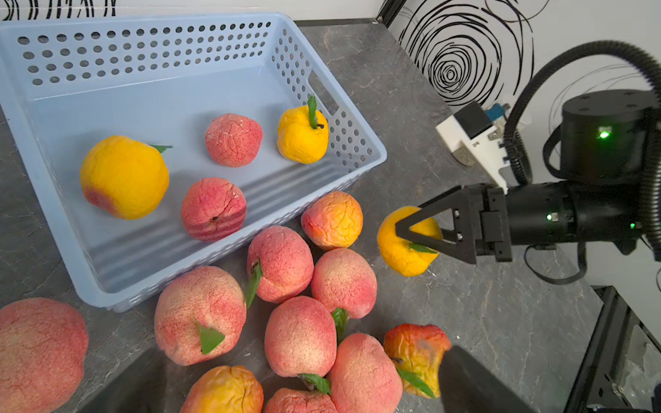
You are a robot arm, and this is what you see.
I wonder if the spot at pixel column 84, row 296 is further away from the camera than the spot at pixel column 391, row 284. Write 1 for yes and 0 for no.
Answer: 0
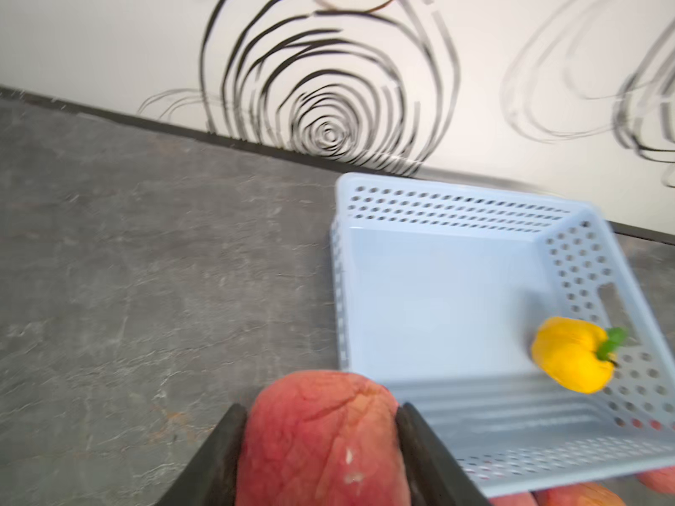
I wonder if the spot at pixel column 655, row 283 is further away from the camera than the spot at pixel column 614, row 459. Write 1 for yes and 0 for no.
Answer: 1
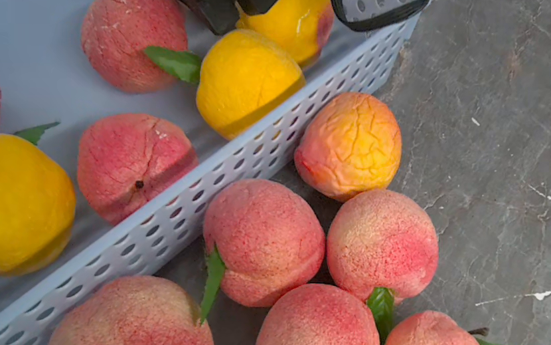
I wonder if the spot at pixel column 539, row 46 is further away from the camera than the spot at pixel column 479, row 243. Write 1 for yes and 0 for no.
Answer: 1
